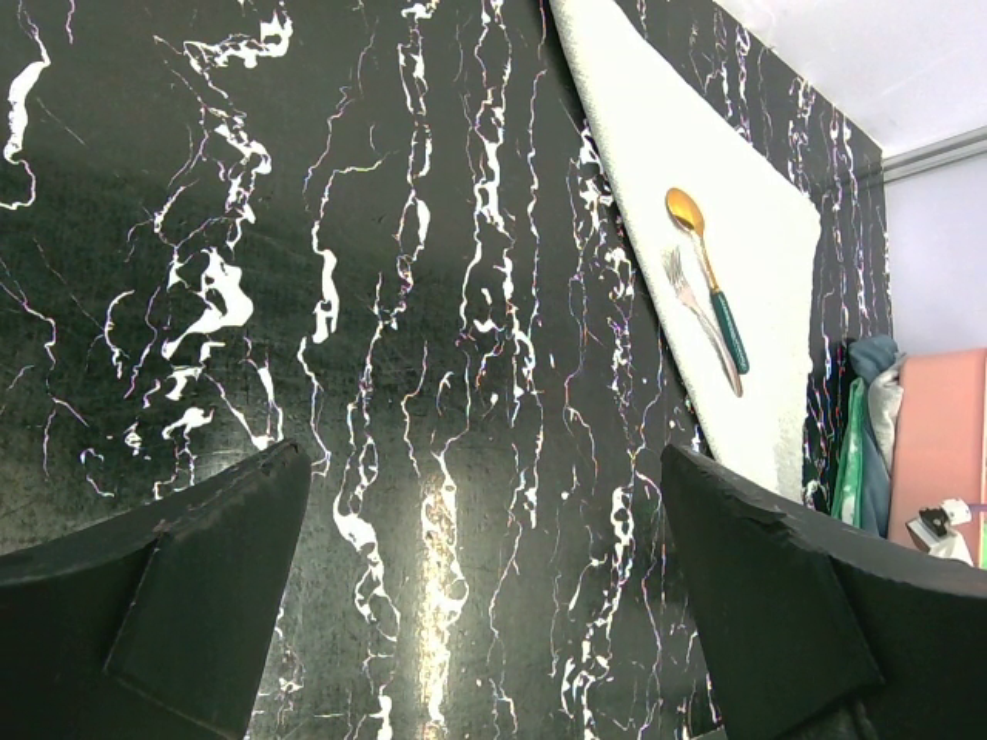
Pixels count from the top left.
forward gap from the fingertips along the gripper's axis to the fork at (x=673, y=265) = 33.0 centimetres
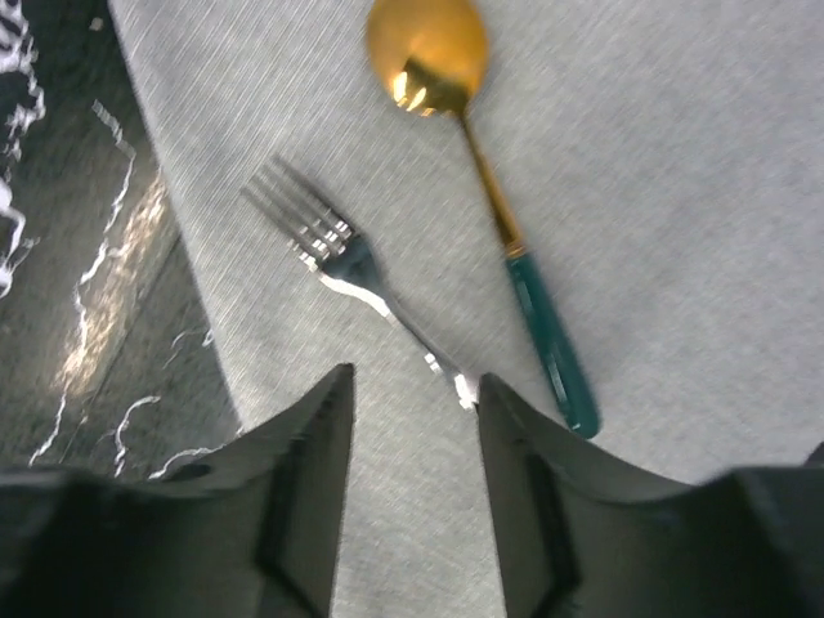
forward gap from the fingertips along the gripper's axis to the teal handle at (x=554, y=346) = 3.6 centimetres
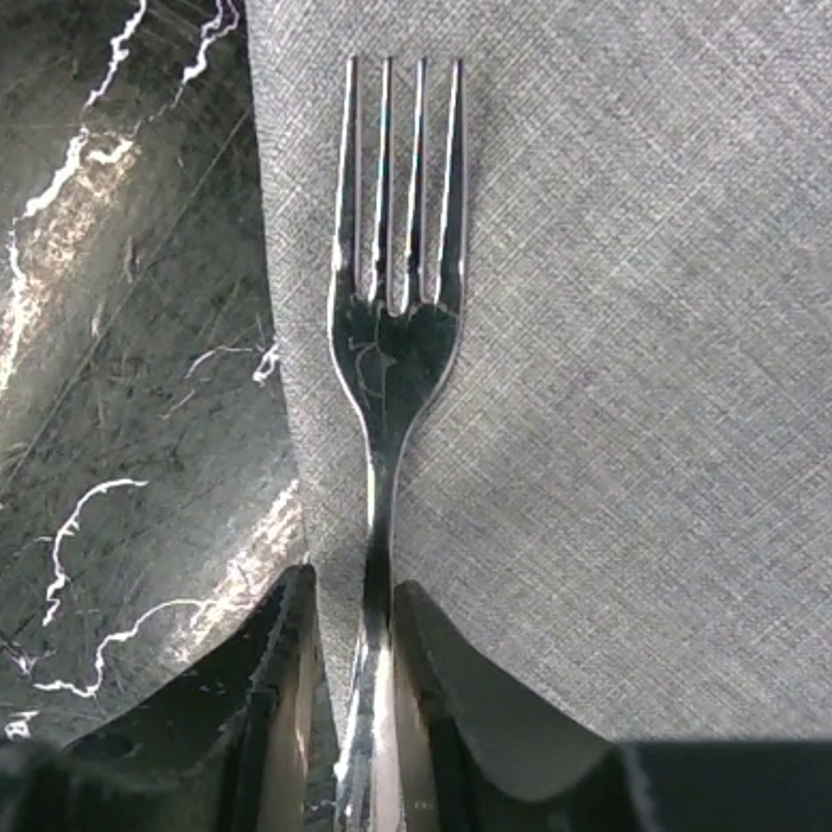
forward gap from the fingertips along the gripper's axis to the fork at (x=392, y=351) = 2.8 centimetres
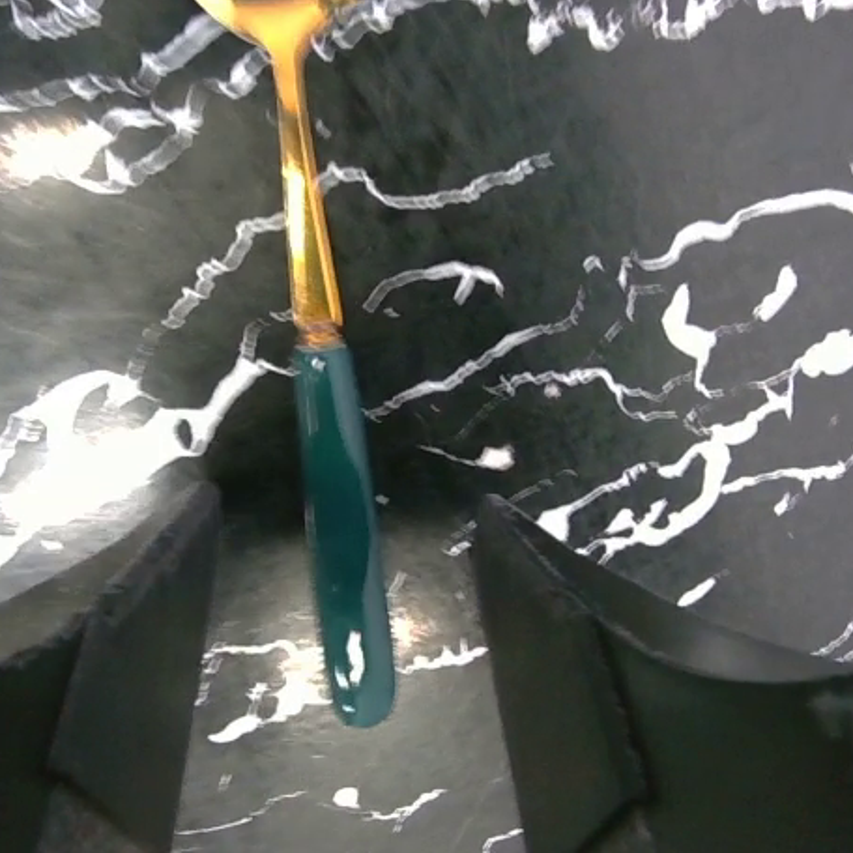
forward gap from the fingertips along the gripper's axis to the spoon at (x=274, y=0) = 5.7 centimetres
